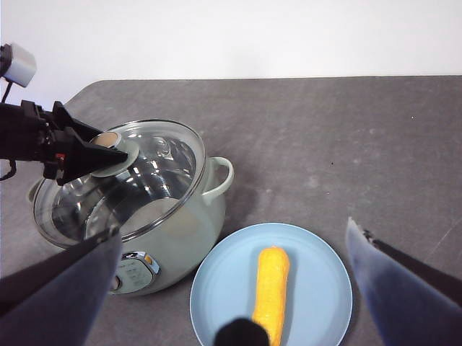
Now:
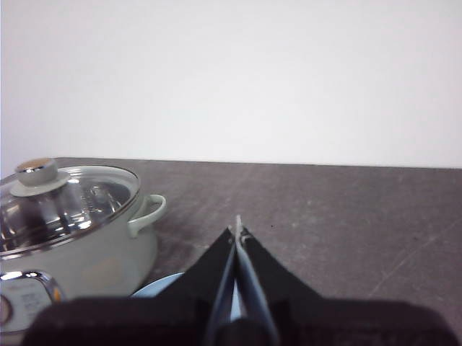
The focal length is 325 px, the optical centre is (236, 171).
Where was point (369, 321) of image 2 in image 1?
on the gripper
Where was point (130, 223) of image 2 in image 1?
[204, 195]
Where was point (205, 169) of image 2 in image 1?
[253, 90]
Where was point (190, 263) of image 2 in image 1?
[256, 208]
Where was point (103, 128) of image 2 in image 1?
[139, 48]
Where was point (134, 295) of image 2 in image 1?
[214, 248]
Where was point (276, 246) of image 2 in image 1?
[339, 188]
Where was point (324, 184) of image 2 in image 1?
[387, 106]
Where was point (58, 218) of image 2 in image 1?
[131, 177]
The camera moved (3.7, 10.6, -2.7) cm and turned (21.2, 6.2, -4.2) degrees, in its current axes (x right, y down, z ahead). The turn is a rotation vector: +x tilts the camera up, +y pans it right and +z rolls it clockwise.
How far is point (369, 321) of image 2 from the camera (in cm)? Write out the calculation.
Match in image 1: it moves with the camera, so can't triangulate
Depth by eye ≈ 5.4 cm
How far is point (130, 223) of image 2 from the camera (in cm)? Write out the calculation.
Match in image 1: (204, 195)
Lens distortion: small
Without the rotation = (204, 195) rotated by (-21.2, -6.2, 4.2) degrees = (156, 323)
Shift in y = 323 - 223 = 100 px
Pixels from centre = 323 - 171 = 152 px
Depth = (focal length * move down - pixels from centre * move ahead) / shift = (325 * 10.6 - 152 * (-2.7)) / 100 = (3445 - (-410.4)) / 100 = 3855.4 / 100 = 38.6 cm
